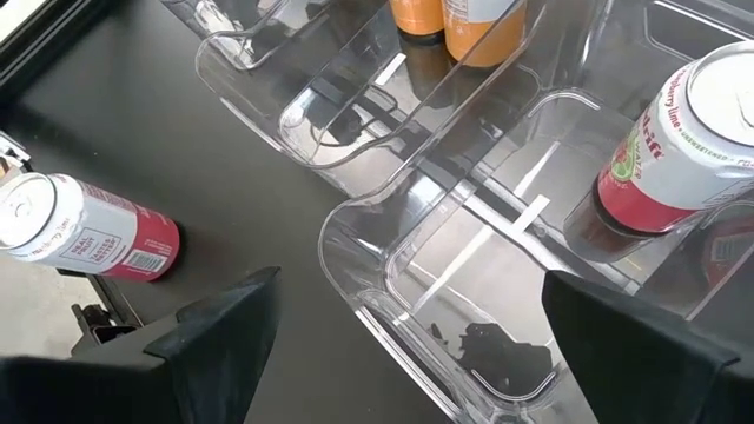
**fingers to the orange can at x=462, y=24 how far
Measure in millimetres.**
It's 254mm.

**if the hand moves 200mm straight ahead, does it still fall short of the pink-sided can at x=74, y=229**
no

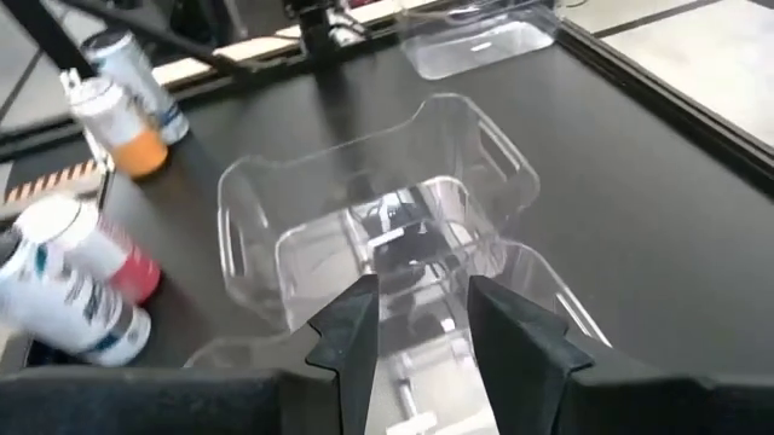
**fingers to the pink can at x=63, y=224 how far
Measure in millimetres.**
It's 361mm.

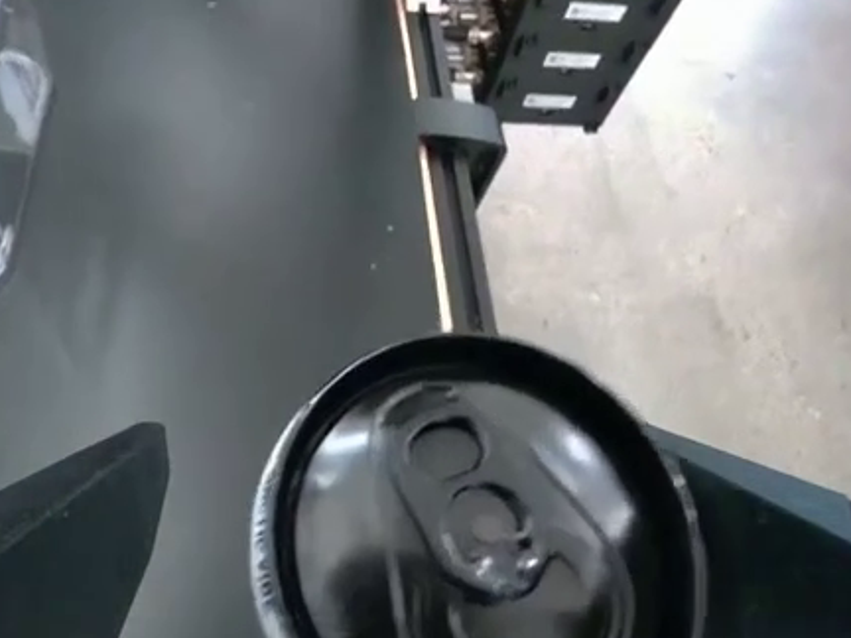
**fingers to the dark can at x=479, y=556 how far
Measure in millimetres.**
It's 36mm.

